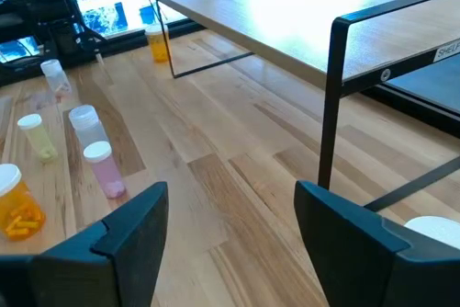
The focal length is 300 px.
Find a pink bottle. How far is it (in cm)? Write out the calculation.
Location: (98, 150)
Endpoints: (94, 175), (115, 165)
Size in pixels = √((115 - 94)² + (175 - 165)²) = 23 px
Physical size ≈ 2.3 cm
Distance from the camera = focal length · physical size / size in pixels = 300 · 2.3 / 23 = 30.0 cm
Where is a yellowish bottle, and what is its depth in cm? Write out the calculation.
Location: (31, 126)
Endpoints: (27, 116), (49, 160)
Size in pixels = √((49 - 27)² + (160 - 116)²) = 49 px
Physical size ≈ 6.4 cm
Distance from the camera = focal length · physical size / size in pixels = 300 · 6.4 / 49 = 39.2 cm
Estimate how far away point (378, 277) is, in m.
0.062
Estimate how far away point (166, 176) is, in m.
0.343
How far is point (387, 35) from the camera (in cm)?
20.9
